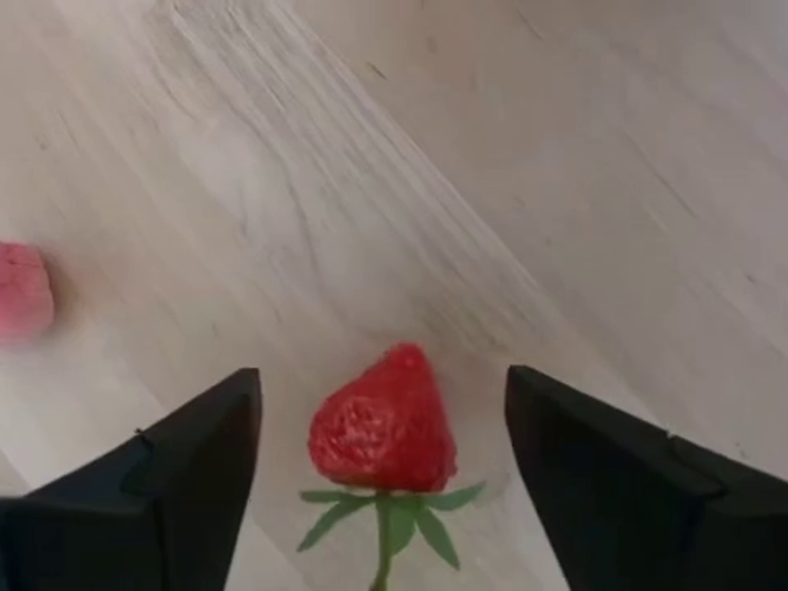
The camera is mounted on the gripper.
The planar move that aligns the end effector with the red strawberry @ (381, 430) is 1 mm left and 5 mm down.
